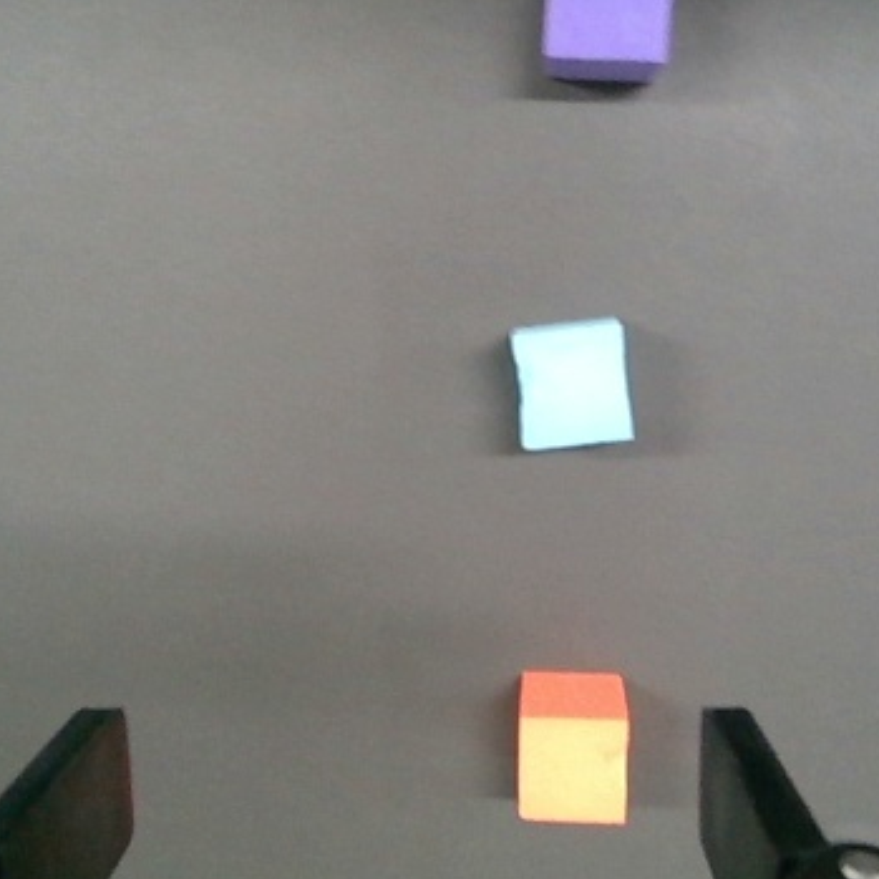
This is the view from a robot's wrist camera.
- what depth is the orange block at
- 54.5 cm
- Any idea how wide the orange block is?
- 6.5 cm
